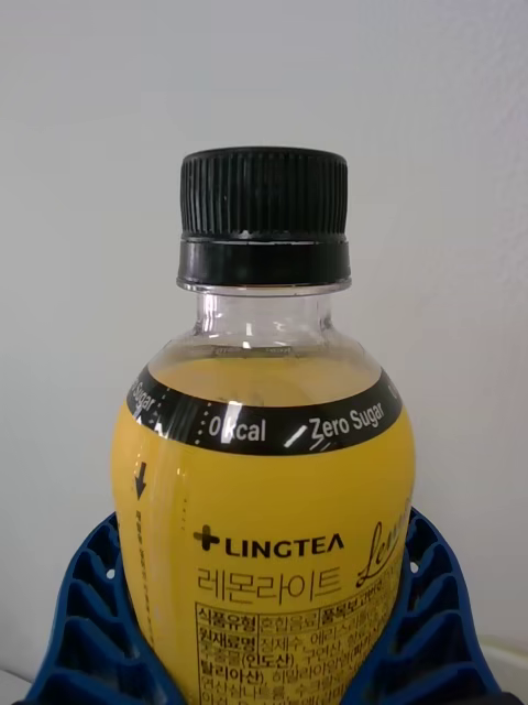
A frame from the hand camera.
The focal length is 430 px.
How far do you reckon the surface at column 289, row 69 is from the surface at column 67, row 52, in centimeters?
roughly 17.0 centimeters
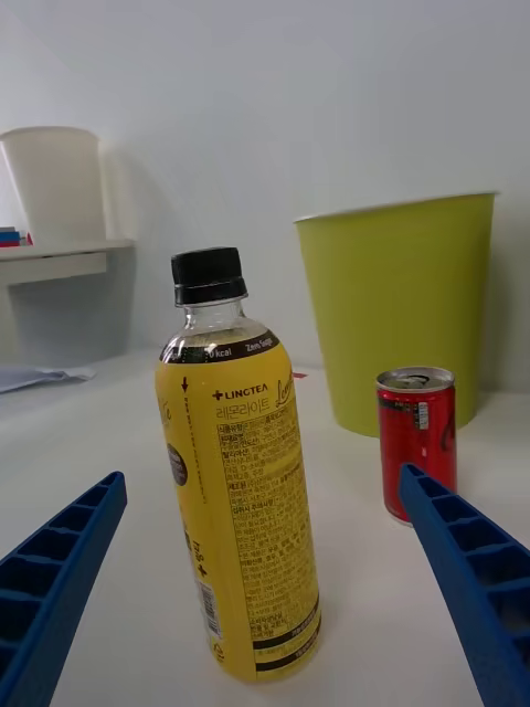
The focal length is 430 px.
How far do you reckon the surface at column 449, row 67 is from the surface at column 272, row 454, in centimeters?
roughly 48.5 centimeters
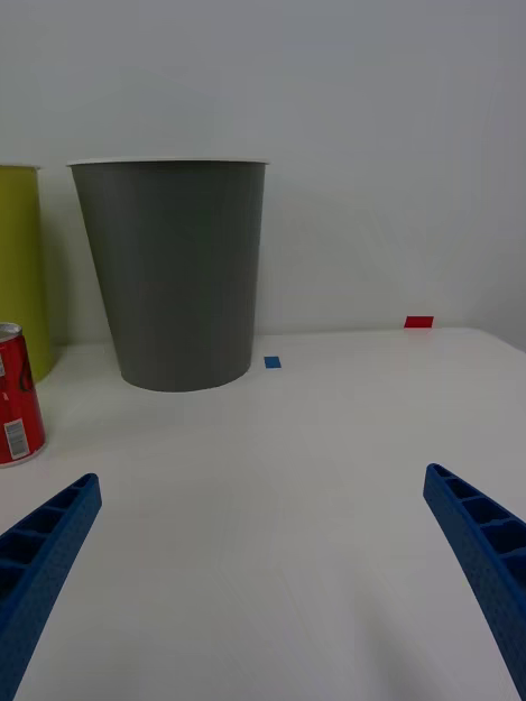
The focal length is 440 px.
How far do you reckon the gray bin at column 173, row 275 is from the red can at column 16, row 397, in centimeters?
roughly 17.1 centimeters
